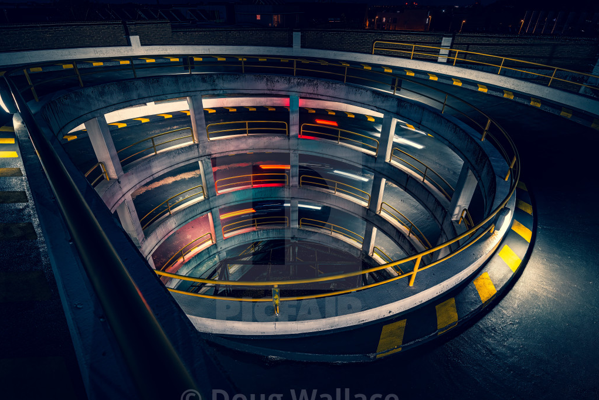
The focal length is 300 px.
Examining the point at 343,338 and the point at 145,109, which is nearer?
the point at 343,338

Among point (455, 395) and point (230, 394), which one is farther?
point (455, 395)

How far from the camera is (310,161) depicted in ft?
68.3

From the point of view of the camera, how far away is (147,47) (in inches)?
746

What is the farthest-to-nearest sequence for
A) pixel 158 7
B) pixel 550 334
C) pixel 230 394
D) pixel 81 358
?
pixel 158 7 > pixel 550 334 > pixel 81 358 > pixel 230 394

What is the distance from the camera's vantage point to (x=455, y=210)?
10.6 meters

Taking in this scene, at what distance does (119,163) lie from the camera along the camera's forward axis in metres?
11.7

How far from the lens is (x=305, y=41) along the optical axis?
19.9m

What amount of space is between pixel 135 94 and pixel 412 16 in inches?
2040

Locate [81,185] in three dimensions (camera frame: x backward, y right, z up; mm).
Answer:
(-3171, -2323, 157)

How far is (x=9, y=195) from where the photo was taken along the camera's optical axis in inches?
190

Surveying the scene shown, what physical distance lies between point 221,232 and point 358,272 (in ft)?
48.2

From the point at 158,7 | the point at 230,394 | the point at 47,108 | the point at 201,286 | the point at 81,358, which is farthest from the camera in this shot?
the point at 158,7

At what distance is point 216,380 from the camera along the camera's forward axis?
1.49 metres

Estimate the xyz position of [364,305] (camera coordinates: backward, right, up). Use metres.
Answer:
(-4.94, 1.05, -1.70)

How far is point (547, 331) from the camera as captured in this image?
4.63 metres

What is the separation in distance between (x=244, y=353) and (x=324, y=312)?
4.42ft

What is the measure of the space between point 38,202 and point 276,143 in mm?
12378

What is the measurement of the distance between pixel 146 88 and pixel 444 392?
41.4 feet

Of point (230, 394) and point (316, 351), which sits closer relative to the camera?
point (230, 394)

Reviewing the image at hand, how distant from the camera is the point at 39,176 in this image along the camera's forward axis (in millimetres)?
3681

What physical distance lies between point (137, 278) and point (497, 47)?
22247 millimetres

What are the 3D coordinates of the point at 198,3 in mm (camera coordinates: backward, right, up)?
(-47767, -15957, 30766)
